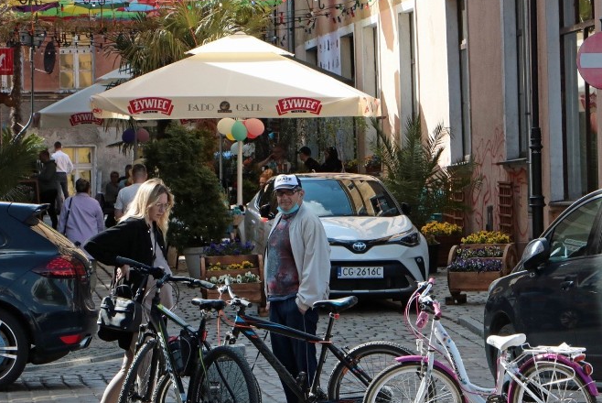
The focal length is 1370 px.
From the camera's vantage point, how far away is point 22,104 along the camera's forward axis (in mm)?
47524

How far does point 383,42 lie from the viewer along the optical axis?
27411mm

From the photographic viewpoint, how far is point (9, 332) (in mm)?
11401

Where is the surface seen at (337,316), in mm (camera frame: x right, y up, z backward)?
(227, -721, -8579)

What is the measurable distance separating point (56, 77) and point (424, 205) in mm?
29498

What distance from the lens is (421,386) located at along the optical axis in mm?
8027

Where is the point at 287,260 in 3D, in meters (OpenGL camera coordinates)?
(-0.09, -0.39, -9.09)

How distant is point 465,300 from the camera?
16.7 meters

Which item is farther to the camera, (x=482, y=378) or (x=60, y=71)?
(x=60, y=71)

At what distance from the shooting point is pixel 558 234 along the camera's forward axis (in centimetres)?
1001

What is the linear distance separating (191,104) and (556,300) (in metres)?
8.99

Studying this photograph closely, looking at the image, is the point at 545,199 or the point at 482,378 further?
the point at 545,199

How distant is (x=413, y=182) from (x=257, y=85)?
405 centimetres

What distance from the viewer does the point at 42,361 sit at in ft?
38.1

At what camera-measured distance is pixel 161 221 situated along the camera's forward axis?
30.2 feet

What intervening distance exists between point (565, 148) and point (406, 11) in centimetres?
759

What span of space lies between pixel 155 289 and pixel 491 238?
9.38m

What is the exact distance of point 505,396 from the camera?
26.1ft

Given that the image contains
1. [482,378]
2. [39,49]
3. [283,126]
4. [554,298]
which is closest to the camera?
[554,298]

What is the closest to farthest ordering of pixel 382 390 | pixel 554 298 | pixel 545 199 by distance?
pixel 382 390
pixel 554 298
pixel 545 199

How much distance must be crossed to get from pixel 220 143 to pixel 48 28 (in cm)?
1245

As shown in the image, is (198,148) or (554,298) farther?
(198,148)

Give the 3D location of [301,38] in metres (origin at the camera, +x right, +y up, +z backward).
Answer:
(0.01, 4.17, -35.10)
